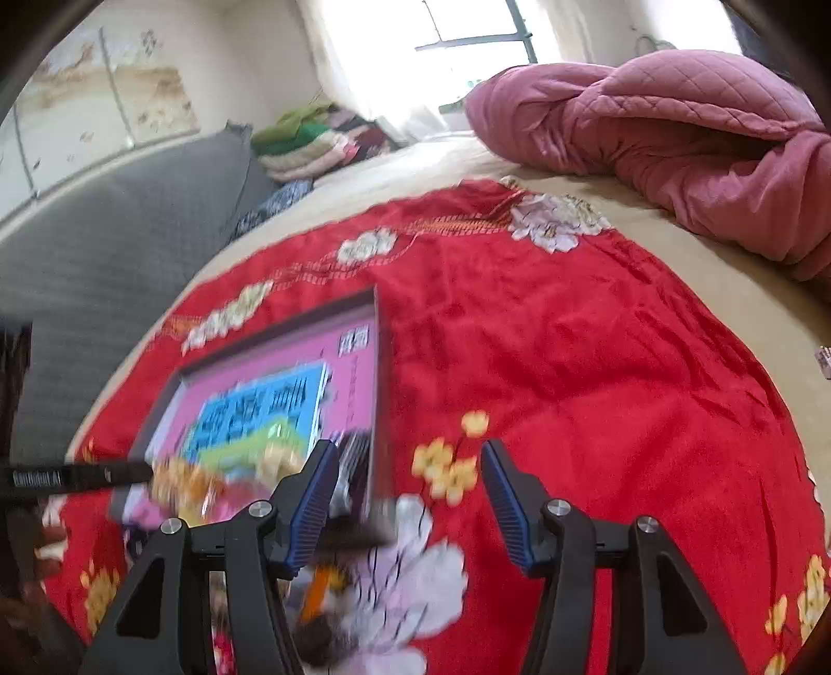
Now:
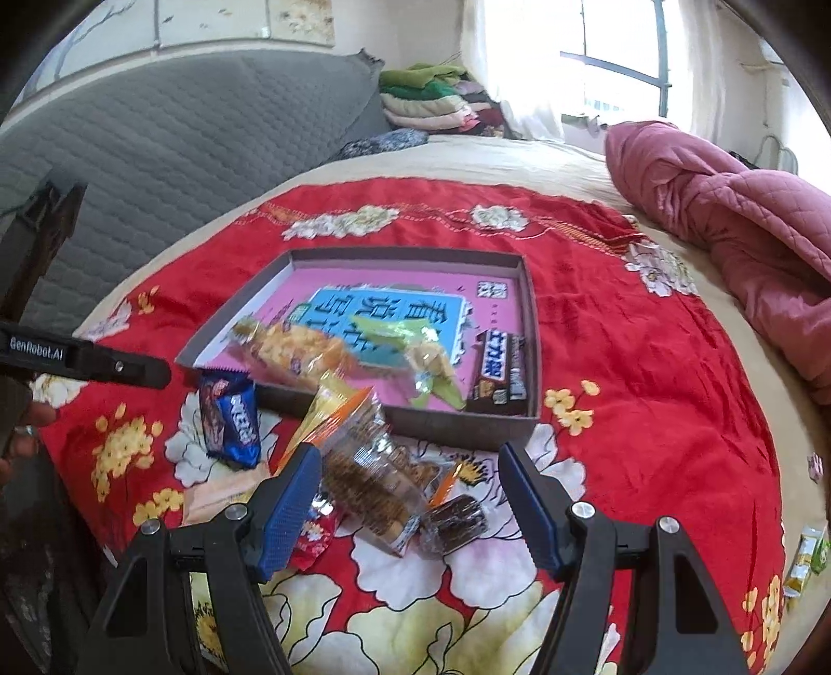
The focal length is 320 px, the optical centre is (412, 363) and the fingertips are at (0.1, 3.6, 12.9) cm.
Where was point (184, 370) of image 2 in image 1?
[115, 527]
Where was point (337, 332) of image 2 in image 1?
[210, 452]
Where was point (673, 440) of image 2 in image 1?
[608, 451]
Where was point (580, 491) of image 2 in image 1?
[459, 588]
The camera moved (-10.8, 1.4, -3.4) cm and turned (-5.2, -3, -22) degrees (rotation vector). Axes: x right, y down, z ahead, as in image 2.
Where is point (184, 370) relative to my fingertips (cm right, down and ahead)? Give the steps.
Same point in image 1: (115, 527)
Lens distortion: too large to triangulate
Depth ≈ 23.5 cm
Right of the camera ≈ -20.6 cm
Down from the camera ≈ 0.7 cm
Offset = (right, down, depth) - fingertips = (-20.6, 0.7, 23.5) - (0.1, 3.6, 12.9) = (-20.7, -2.9, 10.6) cm
Between the fingers? no
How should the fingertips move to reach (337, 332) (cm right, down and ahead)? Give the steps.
Same point in image 1: (210, 452)
Lens distortion: too large to triangulate
Depth ≈ 29.2 cm
Right of the camera ≈ -7.0 cm
Down from the camera ≈ -2.9 cm
Offset = (right, down, depth) - fingertips = (-7.0, -2.9, 29.2) - (0.1, 3.6, 12.9) = (-7.1, -6.5, 16.3) cm
Between the fingers? no
